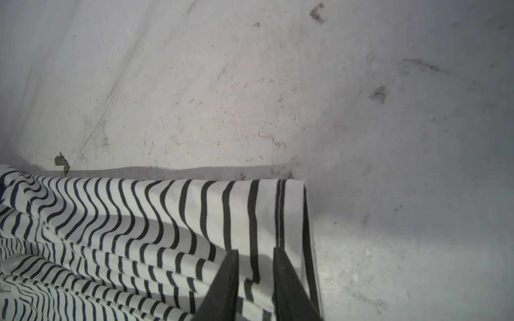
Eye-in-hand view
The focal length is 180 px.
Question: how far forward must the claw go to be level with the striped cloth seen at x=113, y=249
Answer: The striped cloth seen at x=113, y=249: 4.8 cm.

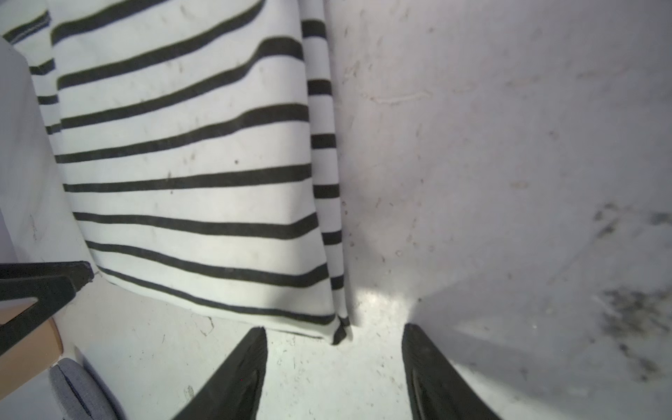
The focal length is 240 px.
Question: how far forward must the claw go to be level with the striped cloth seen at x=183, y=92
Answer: The striped cloth seen at x=183, y=92: 4.5 cm.

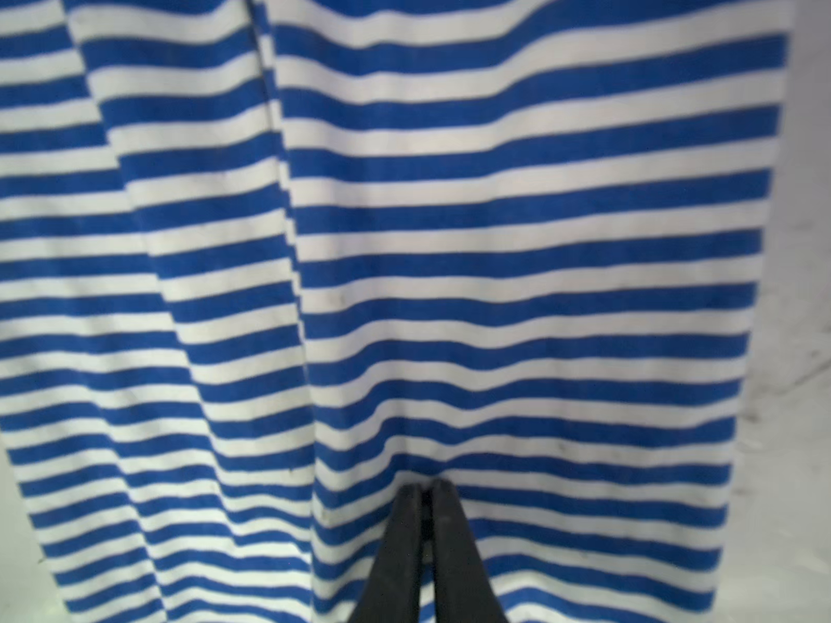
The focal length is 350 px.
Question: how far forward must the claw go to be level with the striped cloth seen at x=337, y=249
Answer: The striped cloth seen at x=337, y=249: 1.1 cm.

